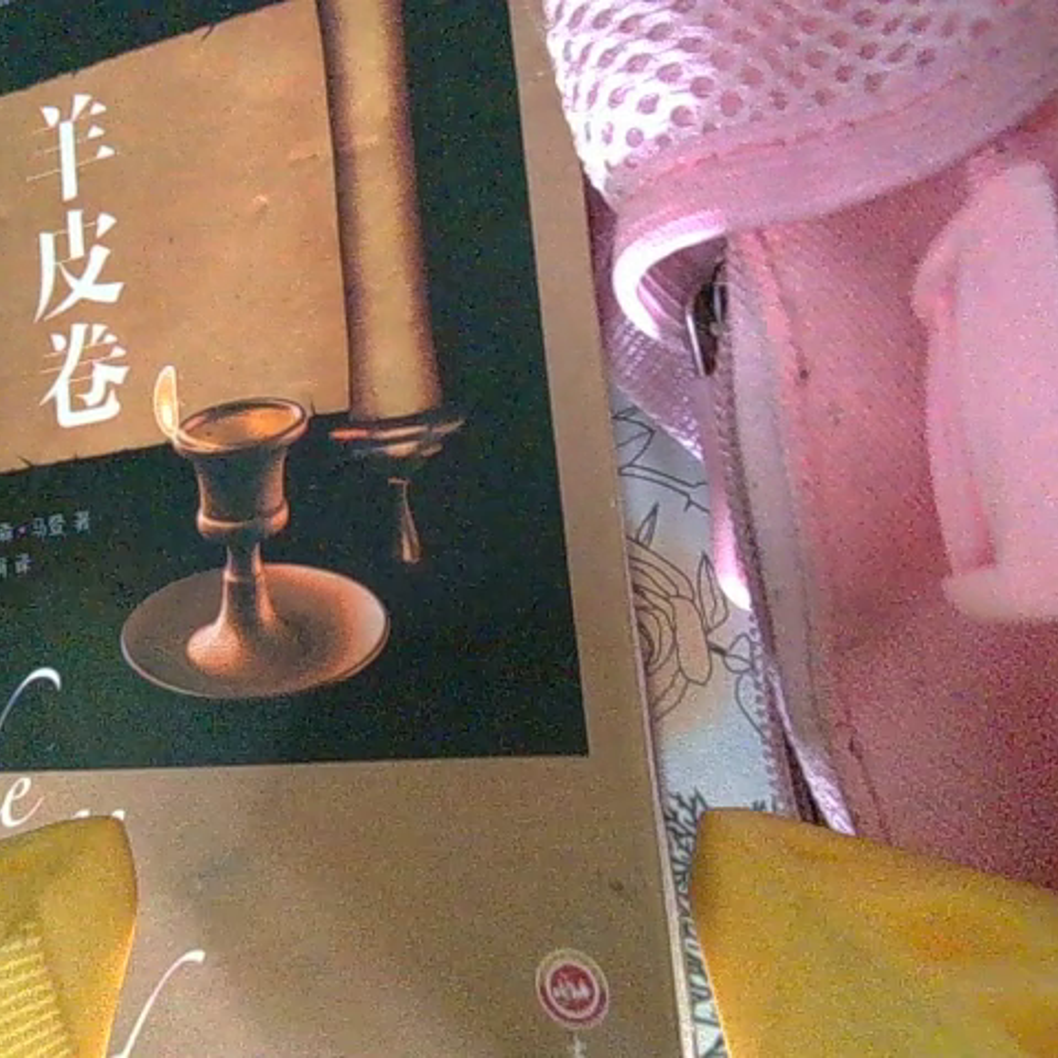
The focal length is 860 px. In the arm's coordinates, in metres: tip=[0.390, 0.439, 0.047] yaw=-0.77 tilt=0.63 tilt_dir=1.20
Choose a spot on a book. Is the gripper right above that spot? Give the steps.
Book: pixel (173, 397)
Spot straight below the gripper: (434, 838)
Error right in the picture: about -0.035 m
Error up in the picture: about 0.056 m
Picture right, in the arm's axes = (cos(yaw), sin(yaw)) = (cos(-0.77), sin(-0.77)) = (0.718, -0.696)
Picture up, in the arm's axes = (-sin(yaw), cos(yaw)) = (0.696, 0.718)
Move = error right * picture right + error up * picture up = -0.035 * (0.718, -0.696) + 0.056 * (0.696, 0.718) = (0.014, 0.065) m
New position = tip + move = (0.390, 0.439) + (0.014, 0.065) = (0.404, 0.504) m
Distance to move = sqrt(0.014^2 + 0.065^2) = 0.066 m
Lined up (within 0.02 m)? 0.066 >= 0.02, so no
